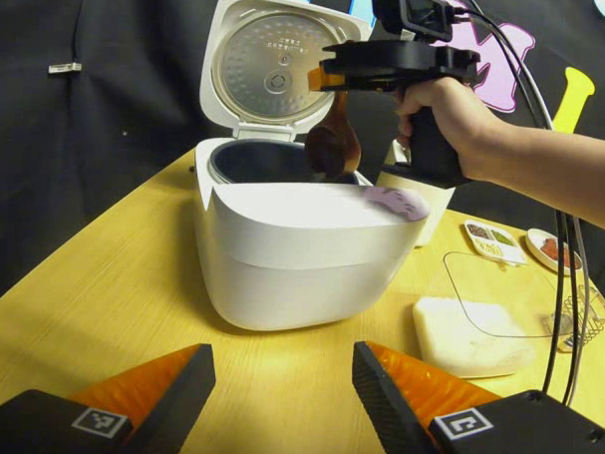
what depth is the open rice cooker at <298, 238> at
0.252m
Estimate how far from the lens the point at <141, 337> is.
0.307m
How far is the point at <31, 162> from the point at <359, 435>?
0.931m
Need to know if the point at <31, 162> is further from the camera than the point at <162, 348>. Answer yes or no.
Yes
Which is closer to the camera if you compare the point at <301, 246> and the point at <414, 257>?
The point at <301, 246>
